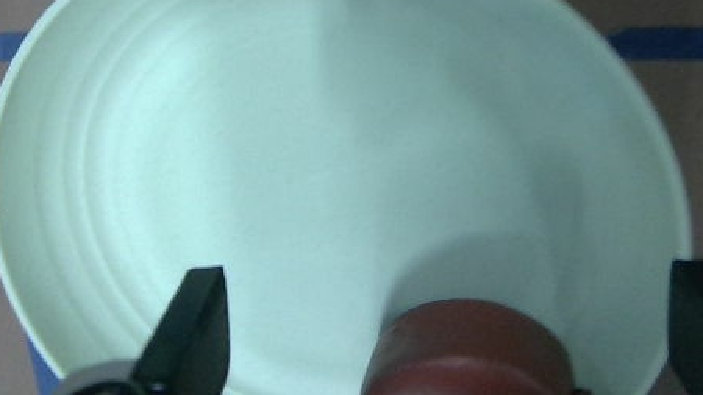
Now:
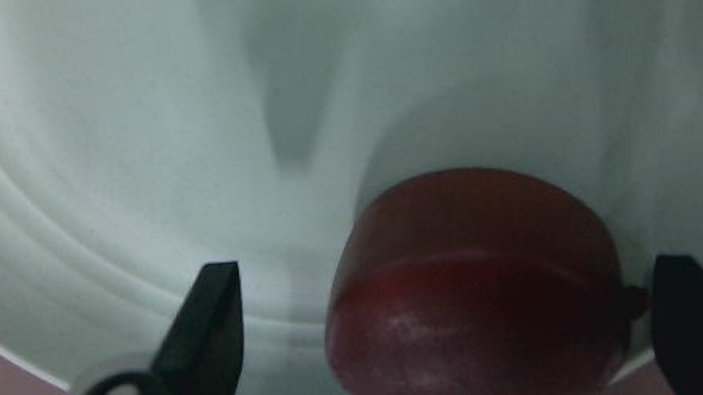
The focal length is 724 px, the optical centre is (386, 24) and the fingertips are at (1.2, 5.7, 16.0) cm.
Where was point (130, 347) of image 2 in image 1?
out of view
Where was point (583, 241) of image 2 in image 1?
[542, 355]
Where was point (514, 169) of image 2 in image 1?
[494, 300]
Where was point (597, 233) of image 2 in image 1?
[554, 350]
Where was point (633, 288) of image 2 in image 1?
[580, 390]
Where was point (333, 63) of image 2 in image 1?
[362, 221]
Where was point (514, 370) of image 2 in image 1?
out of view
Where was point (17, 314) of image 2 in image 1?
out of view
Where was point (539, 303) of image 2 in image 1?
out of view
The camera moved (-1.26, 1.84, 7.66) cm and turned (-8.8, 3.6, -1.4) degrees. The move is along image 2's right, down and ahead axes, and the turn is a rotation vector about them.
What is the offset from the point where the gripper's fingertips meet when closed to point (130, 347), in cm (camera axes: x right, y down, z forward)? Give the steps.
In image 1: out of view, so can't triangulate
Depth ≈ 17.6 cm
Right of the camera = (x - centre x) · depth / focal length = (130 - 386) · 17.6 / 724 = -6.2 cm
Down from the camera = (y - centre y) · depth / focal length = (347 - 24) · 17.6 / 724 = 7.9 cm
Offset = (right, down, depth) - fingertips = (-6.2, 7.9, 17.6) - (1.2, 5.7, 16.0) = (-7.4, 2.2, 1.6) cm
Between the fingers? no
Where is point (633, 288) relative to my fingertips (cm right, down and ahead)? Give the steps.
In image 1: (580, 390)
Lens distortion: small
Corrected for the turn = (580, 390) rotated by (8.8, -3.6, 1.4) degrees = (515, 259)
Disparity in x = 515 - 633 = -118 px
Pixels from centre = 515 - 386 = 129 px
Depth = (focal length · move right - pixels from centre · move ahead) / disparity = (724 · (-1.26) - 129 · 7.66) / (-118) = (-912.24 - 988.14) / (-118) = -1900.38 / (-118) = 16.1 cm
Right of the camera = (x - centre x) · depth / focal length = (633 - 386) · 16.1 / 724 = 5.5 cm
Down from the camera = (y - centre y) · depth / focal length = (288 - 24) · 16.1 / 724 = 5.9 cm
Offset = (right, down, depth) - fingertips = (5.5, 5.9, 16.1) - (1.2, 5.7, 16.0) = (4.3, 0.2, 0.1) cm
Between the fingers? maybe
